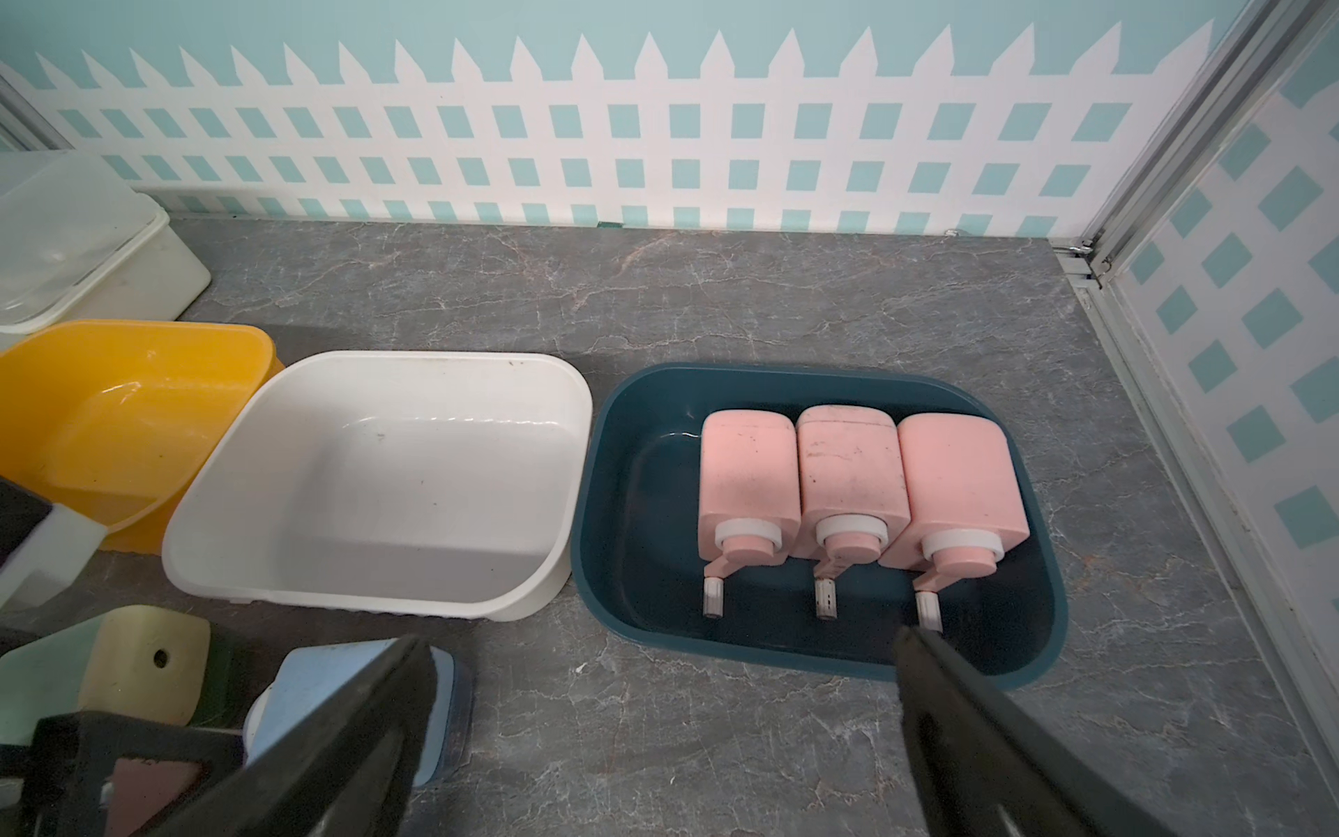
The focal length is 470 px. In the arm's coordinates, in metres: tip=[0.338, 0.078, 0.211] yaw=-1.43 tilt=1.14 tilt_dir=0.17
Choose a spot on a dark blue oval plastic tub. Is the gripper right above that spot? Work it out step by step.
Dark blue oval plastic tub: at (630, 464)
Where the gripper would land: (687, 755)
Gap right in the image ≈ -0.036 m
Gap up in the image ≈ 0.161 m
Image right, in the arm's axes = (cos(yaw), sin(yaw)) = (cos(-1.43), sin(-1.43)) = (0.140, -0.990)
Image up, in the arm's axes = (-sin(yaw), cos(yaw)) = (0.990, 0.140)
Move = gap right × image right + gap up × image up = -0.036 × (0.140, -0.990) + 0.161 × (0.990, 0.140) = (0.154, 0.058) m
Target = tip + move = (0.338, 0.078) + (0.154, 0.058) = (0.492, 0.136) m
Distance to move = √(0.154² + 0.058²) = 0.165 m
Lined up (within 0.02 m)? 0.165 ≥ 0.02, so no
